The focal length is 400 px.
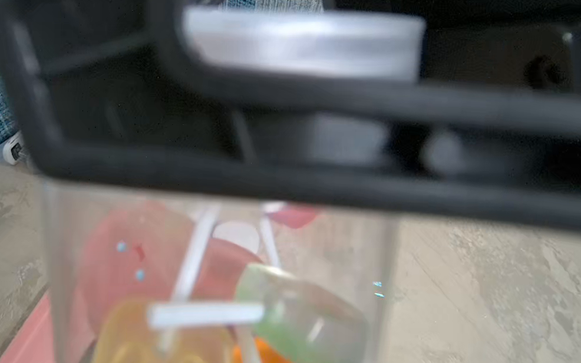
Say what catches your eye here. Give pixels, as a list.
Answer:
- clear jar (225, 316)

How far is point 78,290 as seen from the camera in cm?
7.0

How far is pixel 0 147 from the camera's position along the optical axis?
456 millimetres

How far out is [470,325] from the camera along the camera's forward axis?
419 millimetres

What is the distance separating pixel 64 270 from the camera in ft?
0.23

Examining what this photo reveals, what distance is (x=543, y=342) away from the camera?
423 mm

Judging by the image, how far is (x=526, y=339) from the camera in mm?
422
